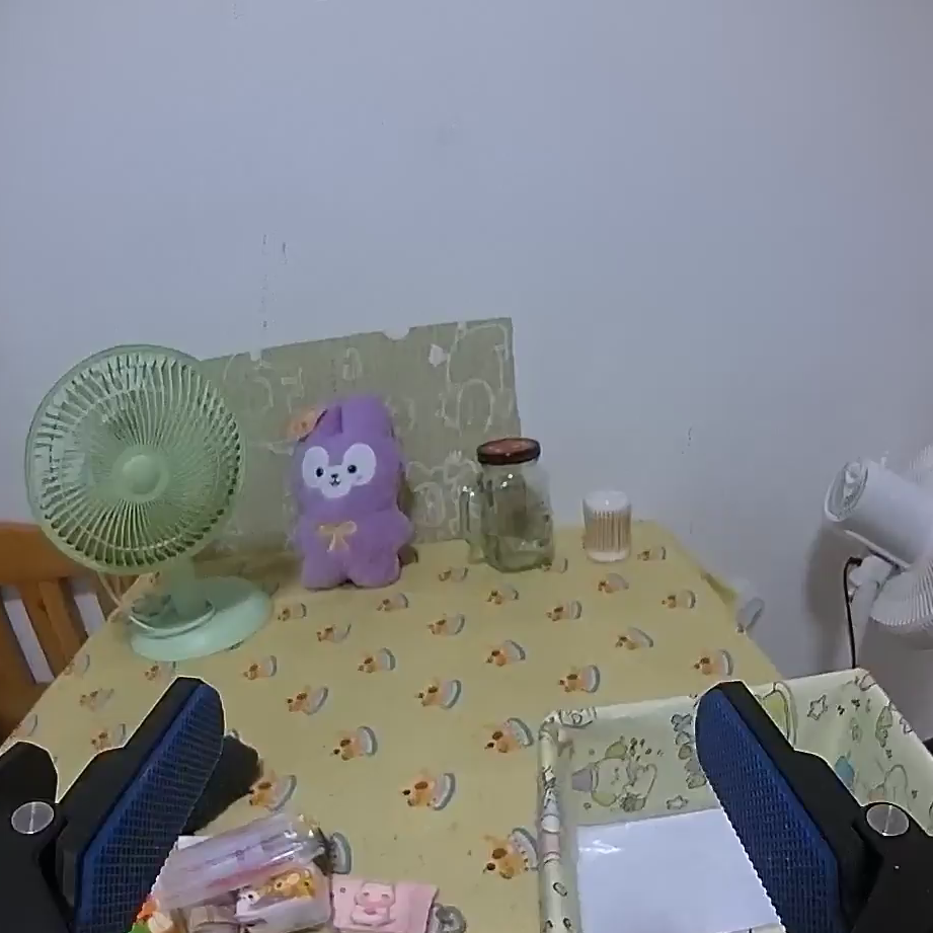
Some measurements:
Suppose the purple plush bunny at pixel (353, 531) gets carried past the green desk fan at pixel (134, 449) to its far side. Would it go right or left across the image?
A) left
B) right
A) left
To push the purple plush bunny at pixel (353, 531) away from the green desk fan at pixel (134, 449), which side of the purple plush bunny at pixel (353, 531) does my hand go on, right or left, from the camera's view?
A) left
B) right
A) left
